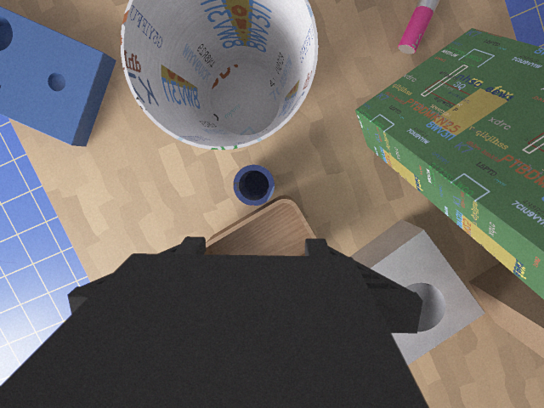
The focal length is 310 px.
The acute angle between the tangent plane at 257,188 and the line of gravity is 90 deg.
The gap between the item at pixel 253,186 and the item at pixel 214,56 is 1.9 cm.
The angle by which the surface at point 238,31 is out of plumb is 8 deg.
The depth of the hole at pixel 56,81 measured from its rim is 0.4 cm.
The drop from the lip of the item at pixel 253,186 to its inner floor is 3.2 cm.
